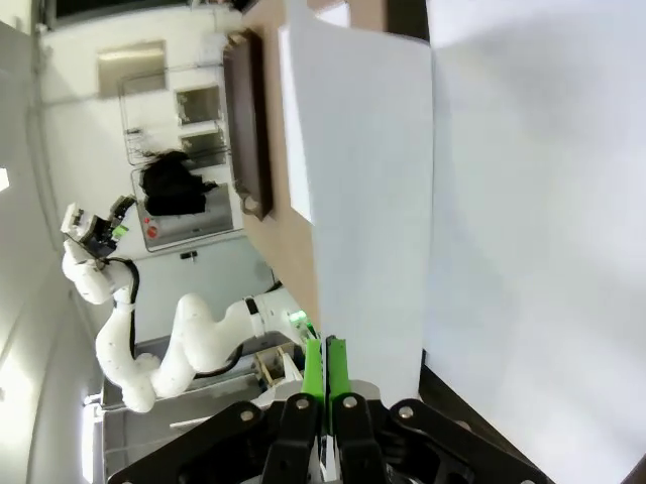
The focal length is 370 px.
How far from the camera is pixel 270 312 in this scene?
997 millimetres

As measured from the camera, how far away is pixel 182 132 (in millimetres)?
3922

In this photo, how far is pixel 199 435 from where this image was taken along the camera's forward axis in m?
0.086

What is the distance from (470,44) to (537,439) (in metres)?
0.274

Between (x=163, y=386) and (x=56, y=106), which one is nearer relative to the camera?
(x=163, y=386)

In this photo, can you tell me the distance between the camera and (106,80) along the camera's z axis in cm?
328.4

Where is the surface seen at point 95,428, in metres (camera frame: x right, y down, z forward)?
(-2.541, 1.927, 3.107)

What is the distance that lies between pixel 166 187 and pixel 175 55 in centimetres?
155.8

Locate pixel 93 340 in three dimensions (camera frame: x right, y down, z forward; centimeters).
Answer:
(-328.8, 123.0, 431.3)

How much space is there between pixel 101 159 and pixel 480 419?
4.543m

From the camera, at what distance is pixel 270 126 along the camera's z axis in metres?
0.627

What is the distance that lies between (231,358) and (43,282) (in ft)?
11.487

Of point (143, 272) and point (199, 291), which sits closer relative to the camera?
point (143, 272)

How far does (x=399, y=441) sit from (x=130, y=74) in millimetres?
4511

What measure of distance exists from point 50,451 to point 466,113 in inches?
138.25

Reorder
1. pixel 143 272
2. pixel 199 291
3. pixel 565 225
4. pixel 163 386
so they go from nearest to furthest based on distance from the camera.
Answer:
pixel 565 225 < pixel 163 386 < pixel 143 272 < pixel 199 291

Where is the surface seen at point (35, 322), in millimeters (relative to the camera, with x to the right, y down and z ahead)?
(-2825, 670, 2690)

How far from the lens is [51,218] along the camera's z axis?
353.1 cm

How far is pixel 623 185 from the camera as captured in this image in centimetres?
13.1

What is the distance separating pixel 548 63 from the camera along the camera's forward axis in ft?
0.494

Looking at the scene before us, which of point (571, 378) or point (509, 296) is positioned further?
point (509, 296)

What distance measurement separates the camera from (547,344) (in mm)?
193

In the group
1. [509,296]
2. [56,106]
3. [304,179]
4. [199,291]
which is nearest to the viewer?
[509,296]
